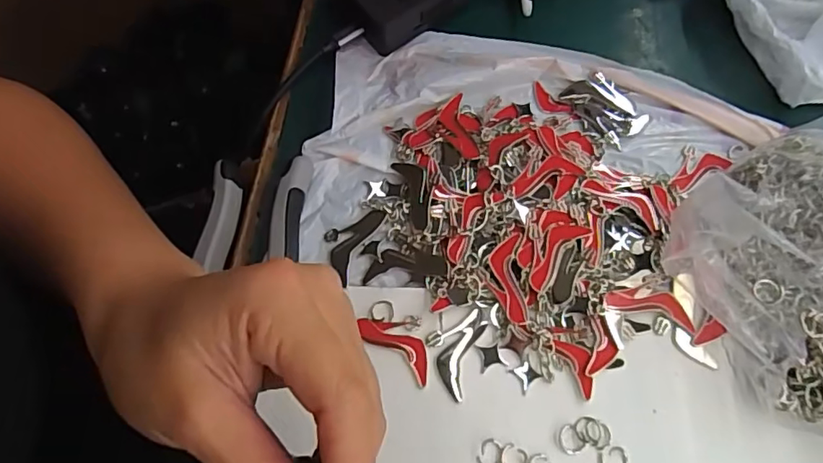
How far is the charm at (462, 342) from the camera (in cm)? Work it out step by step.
Edges: (493, 306), (449, 395)
True span ≈ 5.1 cm
Apparent span = √((493 − 449)² + (395 − 306)²) = 99 px
Focal length ≈ 540 px
Distance from the camera = focal length × true span ÷ apparent span = 540 × 5.1 ÷ 99 = 27.8 cm
